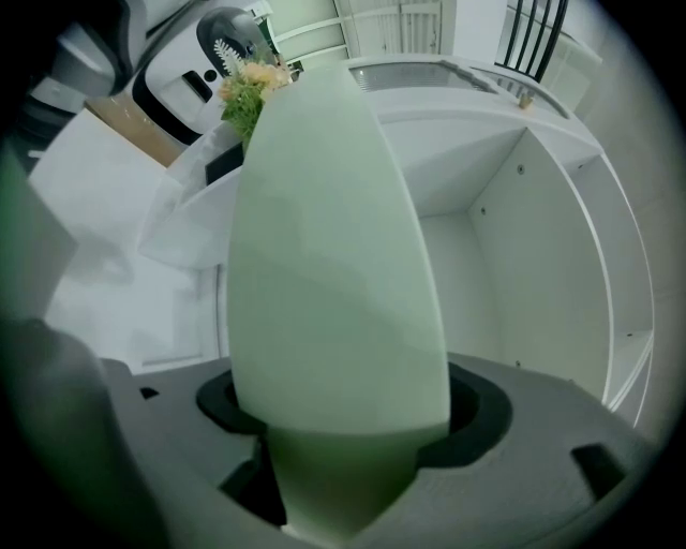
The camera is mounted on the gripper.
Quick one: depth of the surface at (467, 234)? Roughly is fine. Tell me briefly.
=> Approximately 31 cm.
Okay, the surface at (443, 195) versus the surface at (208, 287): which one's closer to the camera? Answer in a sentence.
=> That would be the surface at (443, 195).
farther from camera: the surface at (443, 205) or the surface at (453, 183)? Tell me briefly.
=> The surface at (443, 205), I'd say.
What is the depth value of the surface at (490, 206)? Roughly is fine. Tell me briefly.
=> Around 24 cm.
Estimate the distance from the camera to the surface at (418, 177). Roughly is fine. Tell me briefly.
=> About 22 cm from the camera.
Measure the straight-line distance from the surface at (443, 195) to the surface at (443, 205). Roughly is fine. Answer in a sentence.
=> They're about 4 cm apart.
